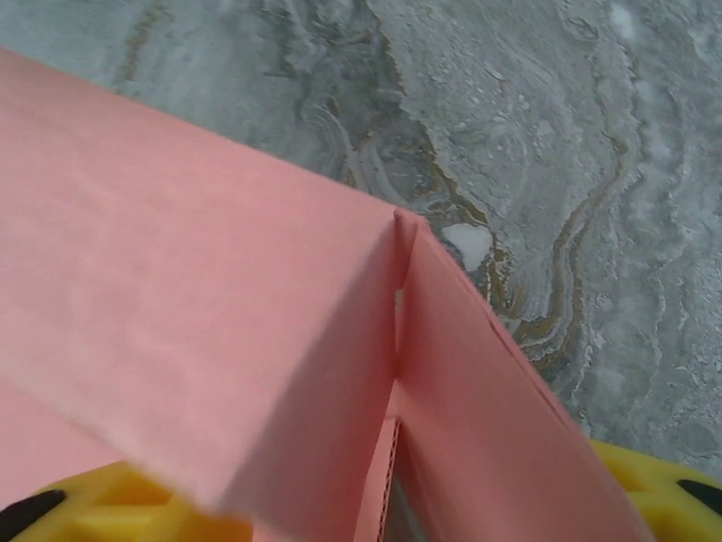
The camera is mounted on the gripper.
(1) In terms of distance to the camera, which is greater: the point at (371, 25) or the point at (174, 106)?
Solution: That would be the point at (371, 25).
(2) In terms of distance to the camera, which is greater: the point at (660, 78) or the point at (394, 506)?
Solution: That would be the point at (660, 78).
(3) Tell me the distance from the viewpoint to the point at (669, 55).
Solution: About 23.0 centimeters.
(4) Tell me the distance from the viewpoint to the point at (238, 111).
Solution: Close to 20.8 centimeters.
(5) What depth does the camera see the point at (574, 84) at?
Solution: Estimated at 21.9 centimeters.
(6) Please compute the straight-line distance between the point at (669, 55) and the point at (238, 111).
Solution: The distance is about 22.5 centimeters.
